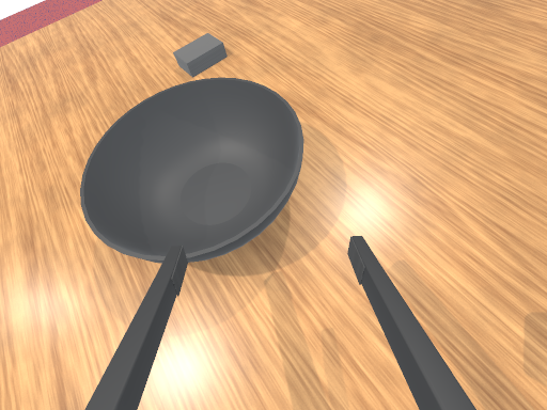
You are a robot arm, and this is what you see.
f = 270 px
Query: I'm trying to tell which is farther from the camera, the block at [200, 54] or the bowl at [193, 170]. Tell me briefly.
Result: That's the block.
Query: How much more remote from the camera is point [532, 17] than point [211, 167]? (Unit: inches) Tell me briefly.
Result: Point [532, 17] sits 2.1 inches further back.
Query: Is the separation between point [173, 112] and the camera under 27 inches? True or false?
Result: True.
